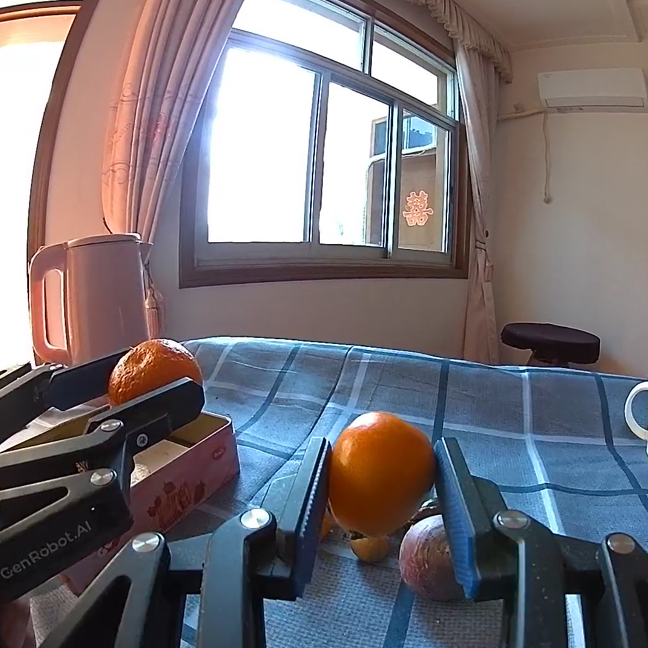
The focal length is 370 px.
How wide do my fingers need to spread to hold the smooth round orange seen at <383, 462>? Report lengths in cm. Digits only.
3.1
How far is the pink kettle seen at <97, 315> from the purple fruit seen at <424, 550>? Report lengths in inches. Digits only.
18.7
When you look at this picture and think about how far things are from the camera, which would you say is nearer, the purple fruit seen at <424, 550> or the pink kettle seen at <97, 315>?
purple fruit
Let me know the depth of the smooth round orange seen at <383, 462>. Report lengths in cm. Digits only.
10.3
